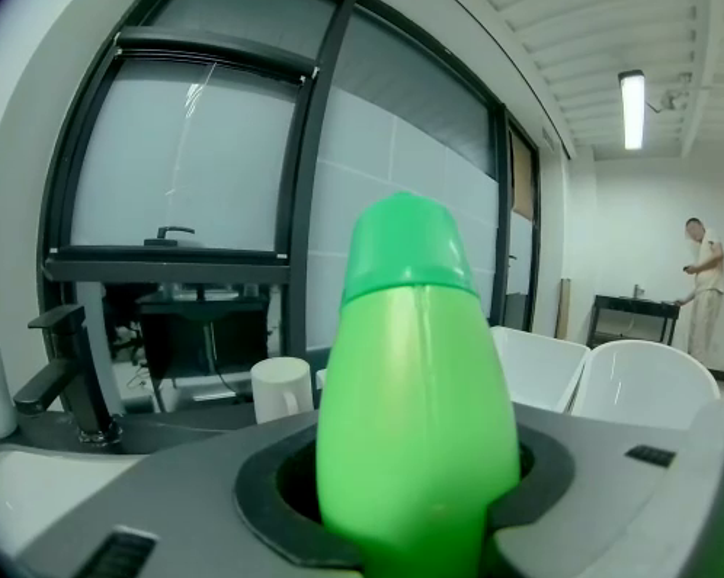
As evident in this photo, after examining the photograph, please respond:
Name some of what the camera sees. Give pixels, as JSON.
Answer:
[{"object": "person", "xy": [702, 286]}, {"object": "bottle", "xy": [416, 398]}]

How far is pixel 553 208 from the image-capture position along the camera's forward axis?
1.809 m

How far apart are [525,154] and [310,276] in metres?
2.555

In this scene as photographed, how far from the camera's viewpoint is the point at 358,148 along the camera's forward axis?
3.039ft

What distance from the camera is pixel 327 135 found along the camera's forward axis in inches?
33.41

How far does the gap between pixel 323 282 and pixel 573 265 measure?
3.060 m

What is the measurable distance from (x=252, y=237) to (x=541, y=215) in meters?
2.786

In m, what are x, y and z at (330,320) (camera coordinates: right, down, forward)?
(-0.141, 0.139, 0.984)

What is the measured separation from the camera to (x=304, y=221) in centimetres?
78.6

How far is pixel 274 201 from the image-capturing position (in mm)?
787

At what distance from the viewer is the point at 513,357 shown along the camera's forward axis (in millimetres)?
1327

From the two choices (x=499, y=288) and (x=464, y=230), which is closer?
(x=464, y=230)

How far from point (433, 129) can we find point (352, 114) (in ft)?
1.897

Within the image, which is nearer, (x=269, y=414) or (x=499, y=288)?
(x=269, y=414)

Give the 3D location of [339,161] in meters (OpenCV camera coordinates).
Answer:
(-0.114, -0.559, 0.896)

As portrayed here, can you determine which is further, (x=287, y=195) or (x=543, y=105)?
(x=543, y=105)

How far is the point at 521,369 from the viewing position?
1.267m

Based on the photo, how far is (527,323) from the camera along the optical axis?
2.120 meters
